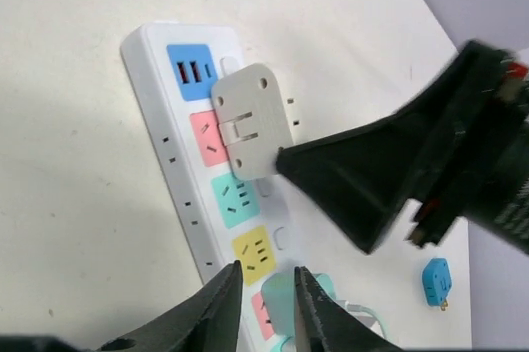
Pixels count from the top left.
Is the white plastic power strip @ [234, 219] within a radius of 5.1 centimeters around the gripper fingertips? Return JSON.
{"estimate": false}

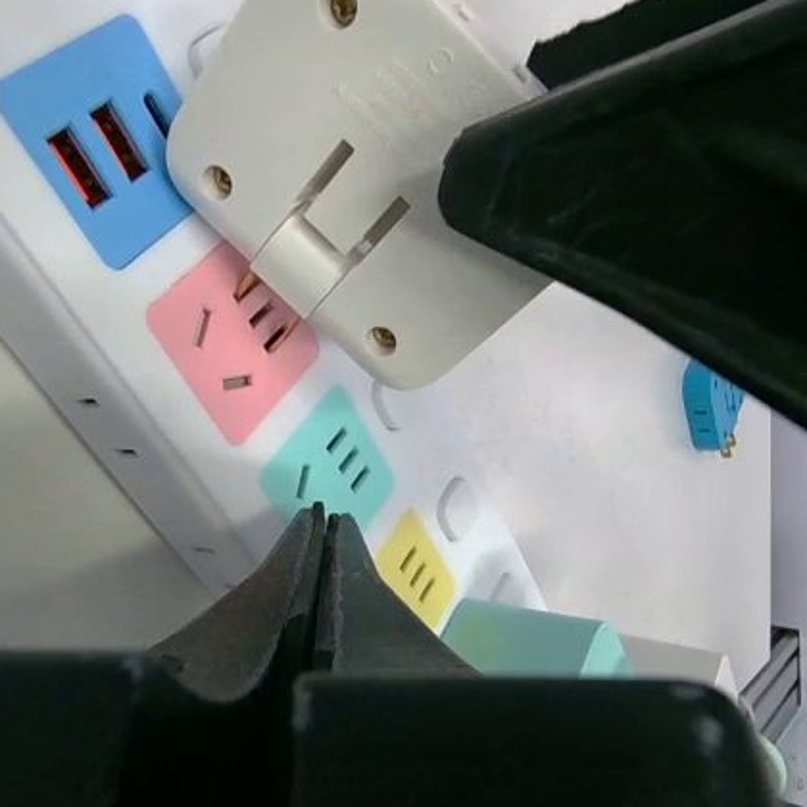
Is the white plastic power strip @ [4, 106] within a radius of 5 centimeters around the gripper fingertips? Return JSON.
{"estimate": false}

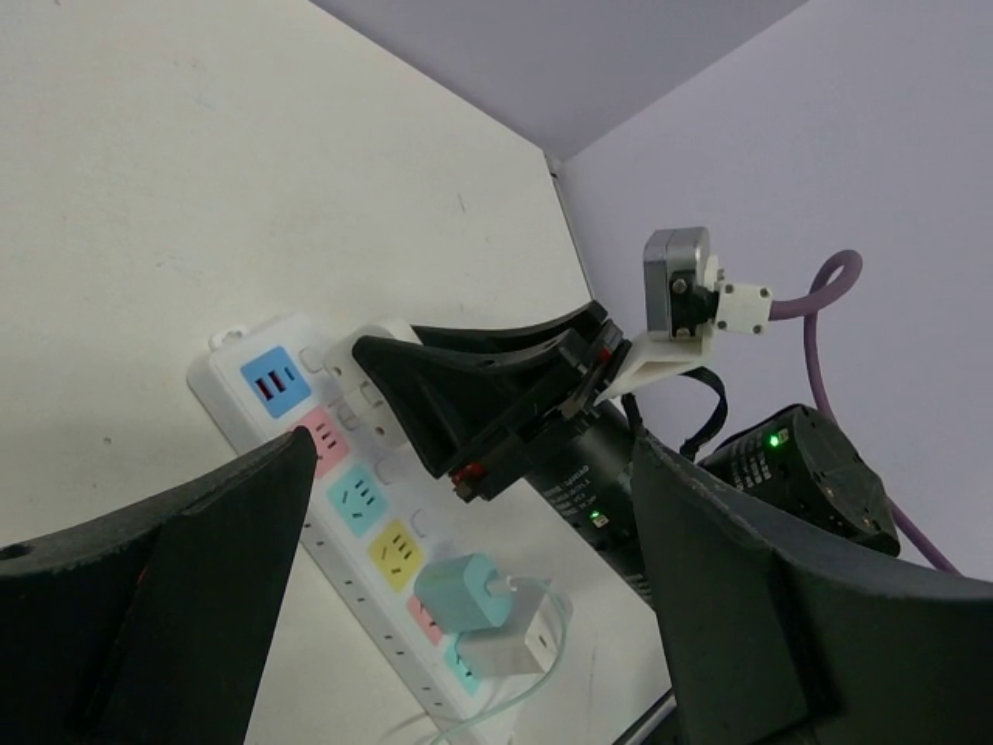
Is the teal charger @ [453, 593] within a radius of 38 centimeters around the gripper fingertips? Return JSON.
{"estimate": true}

